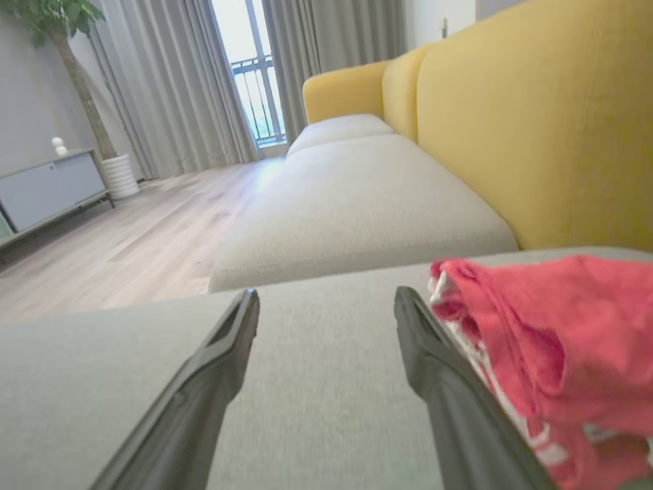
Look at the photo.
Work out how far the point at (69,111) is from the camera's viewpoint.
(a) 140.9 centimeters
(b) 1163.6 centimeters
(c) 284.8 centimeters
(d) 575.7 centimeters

(c)

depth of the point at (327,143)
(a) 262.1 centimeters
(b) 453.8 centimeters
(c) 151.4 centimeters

(c)

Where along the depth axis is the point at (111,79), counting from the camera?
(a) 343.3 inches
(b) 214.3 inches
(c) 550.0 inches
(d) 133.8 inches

(d)

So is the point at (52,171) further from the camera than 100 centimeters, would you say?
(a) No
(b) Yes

(b)

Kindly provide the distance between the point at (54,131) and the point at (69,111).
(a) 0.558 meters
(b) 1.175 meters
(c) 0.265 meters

(c)

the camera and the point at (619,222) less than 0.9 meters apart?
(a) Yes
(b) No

(a)

